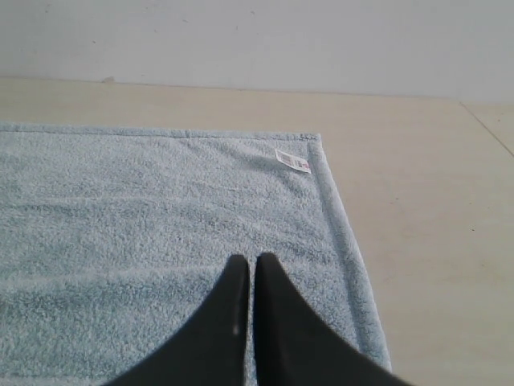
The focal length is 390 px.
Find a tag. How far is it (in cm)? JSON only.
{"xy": [299, 164], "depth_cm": 48.1}
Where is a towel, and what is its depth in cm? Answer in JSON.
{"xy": [124, 220], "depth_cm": 37.9}
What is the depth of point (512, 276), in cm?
35.6
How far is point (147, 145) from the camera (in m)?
0.497
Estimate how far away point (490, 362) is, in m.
0.286
